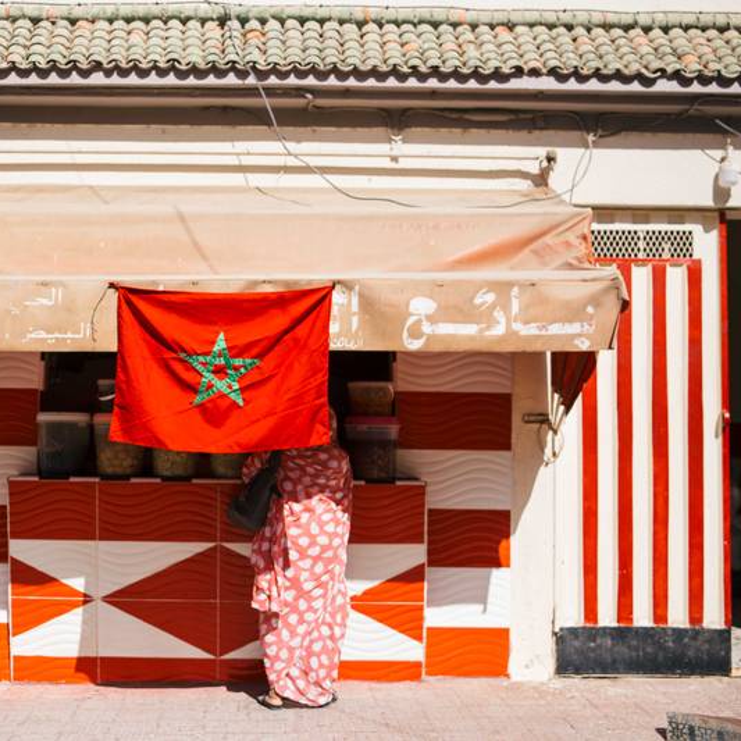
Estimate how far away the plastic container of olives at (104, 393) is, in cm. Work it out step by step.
Endpoints: (105, 378), (105, 412)
Actual size ≈ 23.3 cm
Size in pixels = 412 - 378 = 34 px
Focal length ≈ 920 px
Depth = focal length · actual size / size in pixels = 920 · 23.3 / 34 = 630.5 cm
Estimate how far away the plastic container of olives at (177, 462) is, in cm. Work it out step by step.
Endpoints: (151, 463), (197, 468)
Actual size ≈ 31.1 cm
Size in pixels = √((197 - 151)² + (468 - 463)²) = 46 px
Depth = focal length · actual size / size in pixels = 920 · 31.1 / 46 = 622.0 cm
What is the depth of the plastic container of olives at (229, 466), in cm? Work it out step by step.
Endpoints: (209, 466), (244, 466)
Actual size ≈ 23.9 cm
Size in pixels = 244 - 209 = 35 px
Depth = focal length · actual size / size in pixels = 920 · 23.9 / 35 = 628.2 cm
